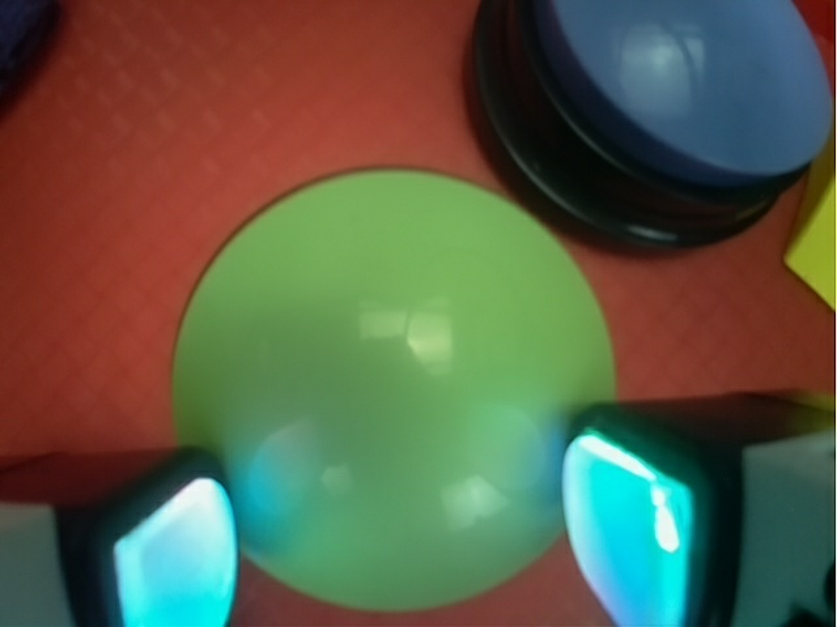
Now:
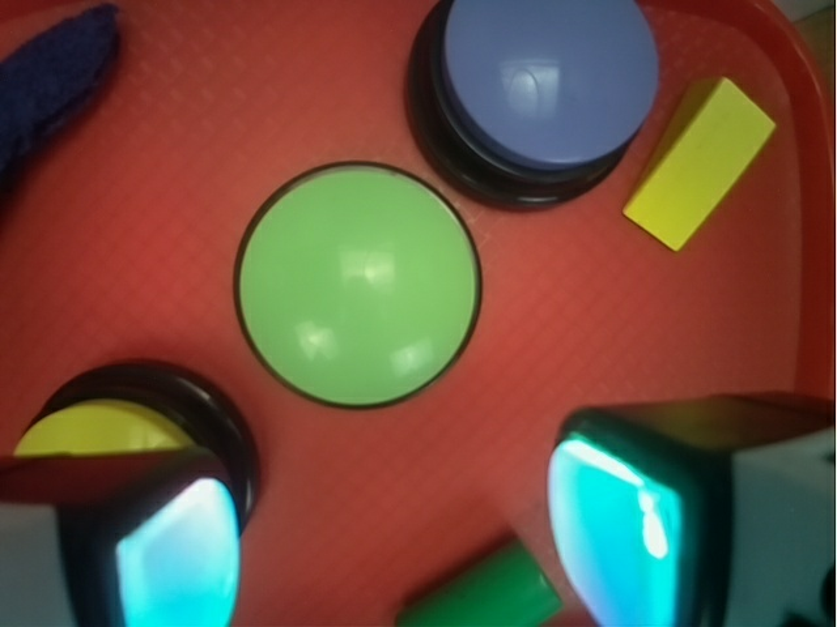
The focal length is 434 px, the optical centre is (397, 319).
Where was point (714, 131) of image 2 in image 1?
out of view
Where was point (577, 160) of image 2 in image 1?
[767, 164]
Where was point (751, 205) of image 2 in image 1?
out of view
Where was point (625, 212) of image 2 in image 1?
[788, 261]
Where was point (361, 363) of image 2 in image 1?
[392, 534]
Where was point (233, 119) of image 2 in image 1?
[204, 111]
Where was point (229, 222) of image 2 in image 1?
[185, 264]
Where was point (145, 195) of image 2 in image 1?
[66, 220]
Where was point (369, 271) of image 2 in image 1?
[412, 351]
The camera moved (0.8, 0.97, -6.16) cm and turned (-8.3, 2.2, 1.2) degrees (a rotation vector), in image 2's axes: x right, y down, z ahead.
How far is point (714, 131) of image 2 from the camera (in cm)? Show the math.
In image 1: out of view, so can't triangulate
Estimated depth: about 14.8 cm
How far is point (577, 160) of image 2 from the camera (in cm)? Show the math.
In image 1: (767, 164)
Lens distortion: too large to triangulate
Estimated depth: about 13.1 cm
